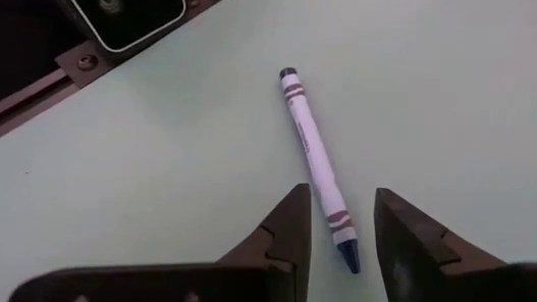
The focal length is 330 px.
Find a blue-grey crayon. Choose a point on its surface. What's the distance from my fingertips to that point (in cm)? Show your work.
Where the fingertips would meet: at (345, 202), depth ≈ 10.9 cm
Blue-grey crayon: at (319, 166), depth ≈ 13.5 cm
Forward = object depth - fingertip depth = 13.5 - 10.9 = 2.6 cm
Right of the fingertips ≈ -0.8 cm
Down from the fingertips ≈ -1.0 cm
Distance = √(forward² + right² + down²) = √(2.6² + (-0.8)² + (-1.0)²) = 2.9 cm
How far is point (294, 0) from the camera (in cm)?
18.0
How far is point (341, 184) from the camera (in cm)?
13.5
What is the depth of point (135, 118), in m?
0.139
